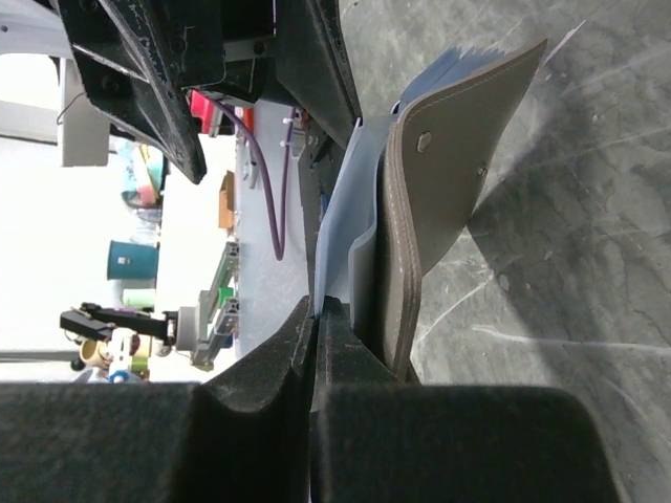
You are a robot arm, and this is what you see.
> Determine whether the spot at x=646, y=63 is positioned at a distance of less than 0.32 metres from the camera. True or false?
true
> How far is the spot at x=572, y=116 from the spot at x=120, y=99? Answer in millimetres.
It comes to 188 millimetres.
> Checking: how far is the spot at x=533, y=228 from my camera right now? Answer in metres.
Roughly 0.206 metres from the viewpoint.
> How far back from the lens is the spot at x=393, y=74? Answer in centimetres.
35.2 centimetres, roughly.
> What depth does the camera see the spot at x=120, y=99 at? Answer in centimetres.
Roughly 18.3 centimetres.
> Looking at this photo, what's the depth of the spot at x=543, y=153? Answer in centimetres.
Roughly 20.4 centimetres.
